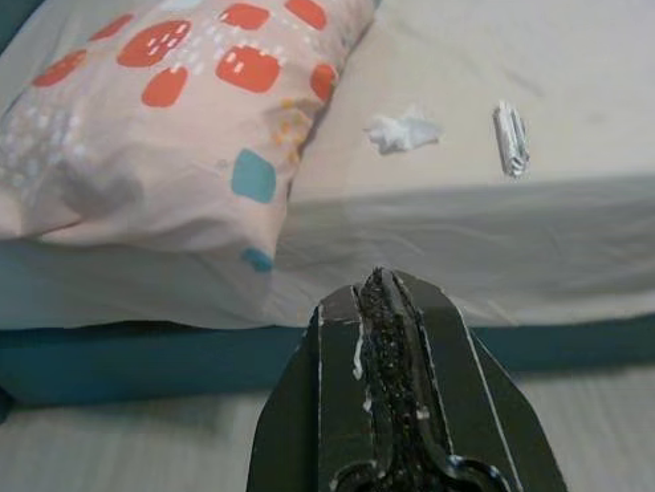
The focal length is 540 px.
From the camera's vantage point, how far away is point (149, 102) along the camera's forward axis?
548mm

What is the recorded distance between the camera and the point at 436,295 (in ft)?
0.284

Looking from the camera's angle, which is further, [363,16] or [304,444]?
[363,16]

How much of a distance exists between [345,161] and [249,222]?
0.629 feet

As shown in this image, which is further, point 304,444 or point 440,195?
point 440,195

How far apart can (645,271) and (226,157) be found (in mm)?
543

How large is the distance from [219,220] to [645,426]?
2.399 ft

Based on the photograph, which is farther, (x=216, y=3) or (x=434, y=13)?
(x=434, y=13)

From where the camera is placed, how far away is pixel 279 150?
0.556 m

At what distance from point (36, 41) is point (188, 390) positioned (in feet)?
2.311

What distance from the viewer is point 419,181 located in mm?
630

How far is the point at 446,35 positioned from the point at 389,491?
0.899 metres

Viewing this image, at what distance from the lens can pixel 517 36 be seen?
2.781 feet

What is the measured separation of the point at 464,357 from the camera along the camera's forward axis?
7.3cm

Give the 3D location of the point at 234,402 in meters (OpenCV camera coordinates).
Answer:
(-0.158, 0.263, 0.922)

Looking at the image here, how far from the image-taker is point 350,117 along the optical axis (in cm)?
72.1

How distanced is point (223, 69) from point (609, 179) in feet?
1.453

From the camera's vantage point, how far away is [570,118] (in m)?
0.688

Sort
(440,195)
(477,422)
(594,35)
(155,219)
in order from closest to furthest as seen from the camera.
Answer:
(477,422)
(155,219)
(440,195)
(594,35)

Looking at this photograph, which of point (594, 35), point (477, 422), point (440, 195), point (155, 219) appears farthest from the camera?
point (594, 35)

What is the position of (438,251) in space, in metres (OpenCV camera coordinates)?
(0.134, 0.006, 0.665)

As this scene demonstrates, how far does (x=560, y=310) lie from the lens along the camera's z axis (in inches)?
28.96

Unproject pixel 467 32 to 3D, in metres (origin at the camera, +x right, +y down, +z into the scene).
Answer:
(0.222, -0.339, 0.867)
